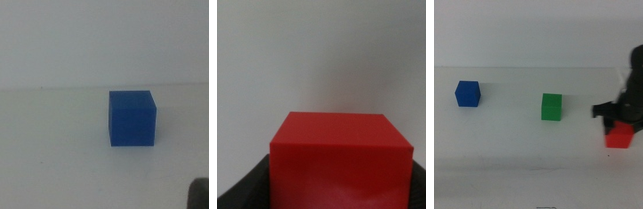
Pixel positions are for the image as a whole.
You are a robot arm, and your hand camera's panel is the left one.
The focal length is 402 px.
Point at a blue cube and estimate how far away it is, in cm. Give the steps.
Pixel: (132, 116)
Edges: (132, 91), (132, 146)
Size in the image = 146 − 91 = 55 px
True size ≈ 6.9 cm
Distance from the camera = focal length × true size / size in the image = 402 × 6.9 / 55 = 50.4 cm
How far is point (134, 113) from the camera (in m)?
0.462
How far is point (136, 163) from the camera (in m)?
0.452
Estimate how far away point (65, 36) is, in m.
0.610
